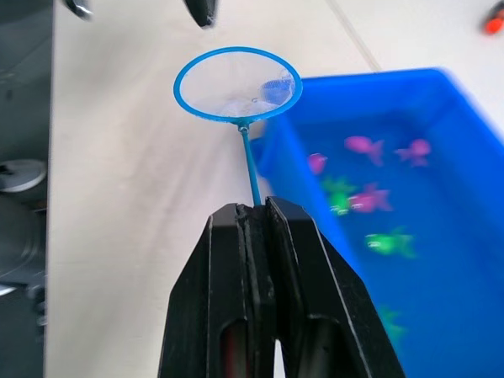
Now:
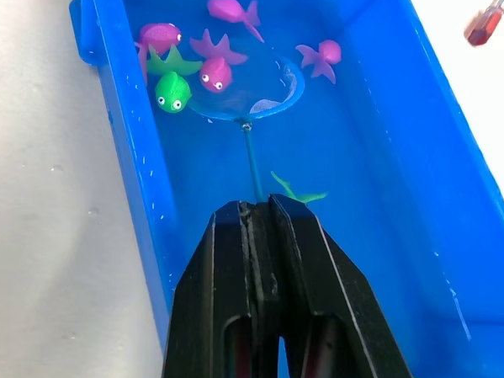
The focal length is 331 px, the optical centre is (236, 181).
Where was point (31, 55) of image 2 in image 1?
[229, 178]
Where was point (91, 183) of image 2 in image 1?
hidden
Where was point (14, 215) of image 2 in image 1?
hidden
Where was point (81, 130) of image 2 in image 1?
hidden
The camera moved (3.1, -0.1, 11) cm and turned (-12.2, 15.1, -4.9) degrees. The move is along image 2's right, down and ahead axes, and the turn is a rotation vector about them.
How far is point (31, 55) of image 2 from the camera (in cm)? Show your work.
In image 1: (229, 178)
Lens distortion: small
With the camera's turn undone = (229, 178) rotated by (12.2, -15.1, 4.9) degrees = (141, 100)
Disparity in x = 141 − 31 = 110 px
Pixels from centre = 141 − 236 = -95 px
Depth = (focal length × move right − pixels from centre × move ahead) / disparity = (331 × 3.1 − (-95) × 11) / 110 = (1026.1 − (-1045)) / 110 = 2071.1 / 110 = 18.8 cm
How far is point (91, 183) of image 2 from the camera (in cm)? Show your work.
In image 1: hidden, so can't triangulate
Depth ≈ 17.2 cm
